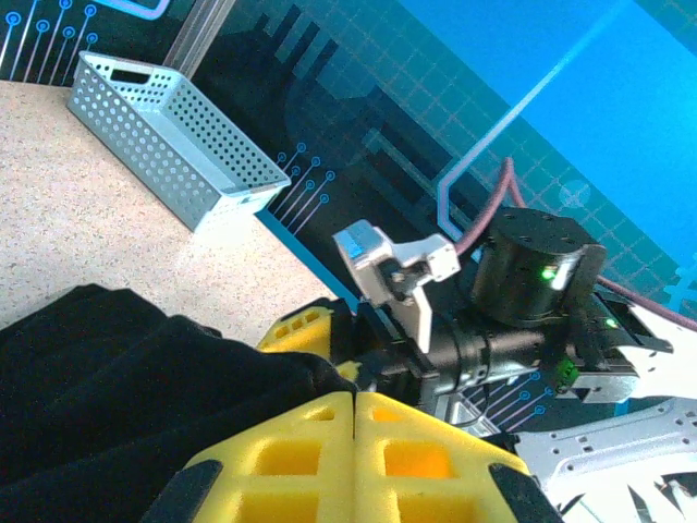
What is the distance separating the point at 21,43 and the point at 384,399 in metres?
0.702

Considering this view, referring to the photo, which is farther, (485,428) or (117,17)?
(485,428)

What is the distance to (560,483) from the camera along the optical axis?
0.401m

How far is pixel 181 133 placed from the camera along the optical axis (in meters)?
0.768

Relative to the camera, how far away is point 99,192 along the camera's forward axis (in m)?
0.530

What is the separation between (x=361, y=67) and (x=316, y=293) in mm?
376

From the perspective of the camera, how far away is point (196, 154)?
0.754 meters

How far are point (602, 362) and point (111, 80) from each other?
72.3 centimetres

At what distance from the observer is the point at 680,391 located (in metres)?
0.335

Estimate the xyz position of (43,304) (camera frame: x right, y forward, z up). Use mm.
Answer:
(-278, 382, -40)

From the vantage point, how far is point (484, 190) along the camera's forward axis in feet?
2.214

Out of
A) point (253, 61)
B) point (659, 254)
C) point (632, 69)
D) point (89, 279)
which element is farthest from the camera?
point (253, 61)

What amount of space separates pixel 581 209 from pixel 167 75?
0.713 m

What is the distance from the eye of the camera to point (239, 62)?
0.750m

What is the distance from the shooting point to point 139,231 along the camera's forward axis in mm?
530

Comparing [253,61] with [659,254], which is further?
[253,61]

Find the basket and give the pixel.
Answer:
(164, 135)

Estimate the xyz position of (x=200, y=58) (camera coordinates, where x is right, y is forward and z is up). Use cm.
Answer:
(-26.8, 76.5, 36.8)

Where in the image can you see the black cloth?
(121, 381)
